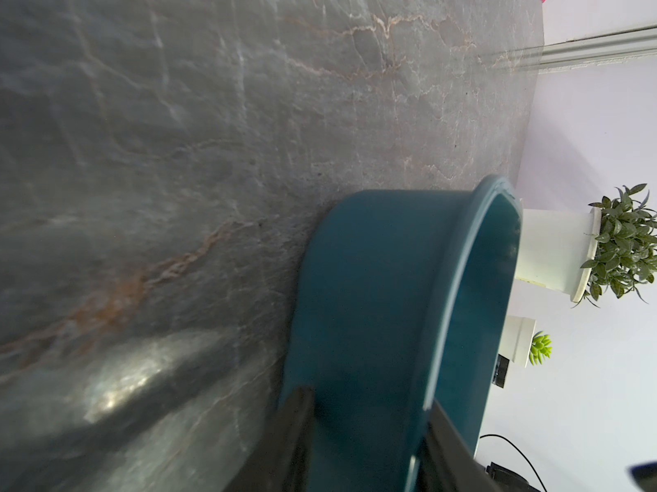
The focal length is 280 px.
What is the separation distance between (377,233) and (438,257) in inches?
0.98

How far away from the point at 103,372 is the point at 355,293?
71 mm

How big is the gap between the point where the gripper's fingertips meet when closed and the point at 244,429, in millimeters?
52

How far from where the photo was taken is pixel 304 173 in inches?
4.52

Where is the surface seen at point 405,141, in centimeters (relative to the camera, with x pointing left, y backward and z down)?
(-5.0, -17.3, -6.3)

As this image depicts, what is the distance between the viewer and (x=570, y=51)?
52.0cm

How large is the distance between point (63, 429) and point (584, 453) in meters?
0.947

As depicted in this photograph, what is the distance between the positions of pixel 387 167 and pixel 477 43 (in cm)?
17.9

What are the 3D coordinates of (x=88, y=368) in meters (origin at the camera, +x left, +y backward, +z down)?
(0.060, -0.075, 0.029)

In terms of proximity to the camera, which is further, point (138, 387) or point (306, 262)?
point (306, 262)

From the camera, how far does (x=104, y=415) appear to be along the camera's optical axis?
0.080 m

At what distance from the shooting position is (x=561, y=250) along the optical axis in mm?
444

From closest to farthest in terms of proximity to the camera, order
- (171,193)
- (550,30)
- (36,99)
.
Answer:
(36,99)
(171,193)
(550,30)

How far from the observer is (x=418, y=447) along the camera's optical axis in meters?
0.071

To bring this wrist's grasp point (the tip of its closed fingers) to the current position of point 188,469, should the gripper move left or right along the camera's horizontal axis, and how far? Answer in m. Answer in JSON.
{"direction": "left", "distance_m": 0.057}

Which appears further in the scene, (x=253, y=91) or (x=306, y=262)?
(x=306, y=262)

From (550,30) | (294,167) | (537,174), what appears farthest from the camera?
(537,174)

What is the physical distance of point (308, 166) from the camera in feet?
0.379

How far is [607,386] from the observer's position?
1.852ft

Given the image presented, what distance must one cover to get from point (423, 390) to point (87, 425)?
87mm

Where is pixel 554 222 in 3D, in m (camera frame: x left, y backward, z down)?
(-0.405, -0.459, -0.039)

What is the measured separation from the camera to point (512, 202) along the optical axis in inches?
4.91

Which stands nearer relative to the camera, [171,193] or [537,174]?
[171,193]

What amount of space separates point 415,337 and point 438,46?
19.3cm

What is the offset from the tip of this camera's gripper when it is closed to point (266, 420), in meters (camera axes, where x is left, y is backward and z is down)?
(0.036, -0.031, 0.023)

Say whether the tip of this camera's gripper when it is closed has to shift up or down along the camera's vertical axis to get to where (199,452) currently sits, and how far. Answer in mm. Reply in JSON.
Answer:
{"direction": "down", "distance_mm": 20}

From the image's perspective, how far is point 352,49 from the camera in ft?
0.401
